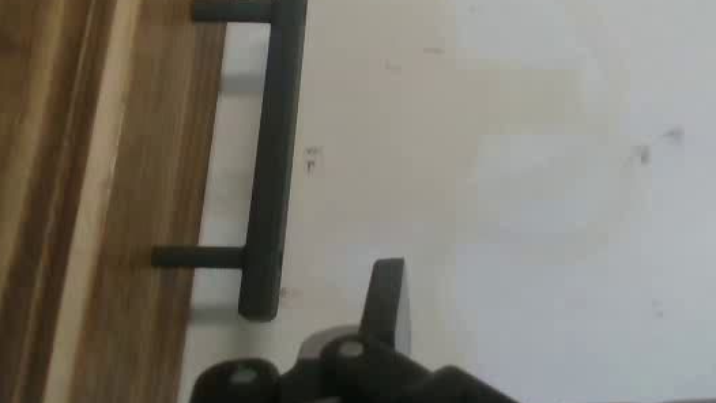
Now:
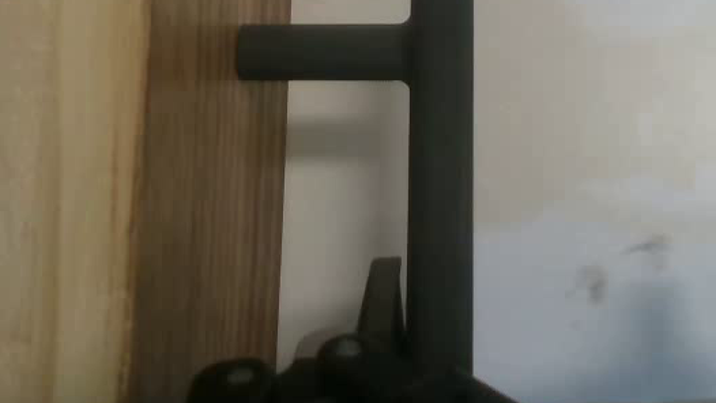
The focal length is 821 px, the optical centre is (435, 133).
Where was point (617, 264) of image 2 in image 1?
[651, 139]
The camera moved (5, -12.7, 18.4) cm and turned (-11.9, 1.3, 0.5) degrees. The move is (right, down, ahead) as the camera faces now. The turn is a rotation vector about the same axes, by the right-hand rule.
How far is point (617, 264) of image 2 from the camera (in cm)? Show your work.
Same point in image 1: (651, 139)
Lens distortion: small
Without the rotation = (651, 139) rotated by (11.9, -1.3, -0.5) degrees = (635, -35)
Parallax in y = -35 - 264 = -299 px
Pixels from centre = -35 - 133 = -168 px
Depth = (focal length * move down - pixels from centre * move ahead) / parallax = (821 * (-12.7) - (-168) * 18.4) / (-299) = (-10426.7 - (-3091.2)) / (-299) = -7335.5 / (-299) = 24.5 cm
